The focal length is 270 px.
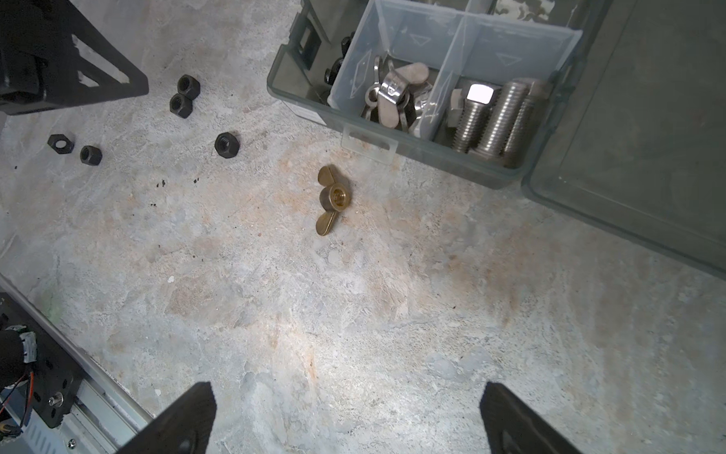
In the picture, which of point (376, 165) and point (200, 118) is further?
point (200, 118)

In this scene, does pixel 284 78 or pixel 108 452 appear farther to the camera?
pixel 108 452

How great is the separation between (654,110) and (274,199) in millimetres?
294

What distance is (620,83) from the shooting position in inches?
8.10

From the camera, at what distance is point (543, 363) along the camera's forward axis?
0.644ft

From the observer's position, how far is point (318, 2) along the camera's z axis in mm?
234

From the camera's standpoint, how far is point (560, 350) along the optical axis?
195 millimetres

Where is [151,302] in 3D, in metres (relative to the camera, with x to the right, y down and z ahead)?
(-0.239, 0.079, 0.292)

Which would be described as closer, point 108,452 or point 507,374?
point 507,374

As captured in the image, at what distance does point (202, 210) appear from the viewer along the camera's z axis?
0.288 m

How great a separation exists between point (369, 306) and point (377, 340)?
0.027m

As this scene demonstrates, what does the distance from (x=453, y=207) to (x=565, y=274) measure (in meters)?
0.087

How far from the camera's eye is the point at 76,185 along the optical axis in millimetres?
348

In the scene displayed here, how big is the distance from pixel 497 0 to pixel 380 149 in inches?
5.47

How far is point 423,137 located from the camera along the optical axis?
0.199 m

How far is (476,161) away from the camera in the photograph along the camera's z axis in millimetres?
179

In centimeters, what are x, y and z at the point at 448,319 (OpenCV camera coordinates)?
(6.6, 6.7, 21.5)

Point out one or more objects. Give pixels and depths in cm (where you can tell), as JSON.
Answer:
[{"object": "brass wing nut", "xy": [332, 199], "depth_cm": 22.7}, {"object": "organizer box", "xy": [307, 101]}, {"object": "lid", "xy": [667, 126], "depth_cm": 19.6}, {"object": "table", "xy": [349, 317], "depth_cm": 23.4}]
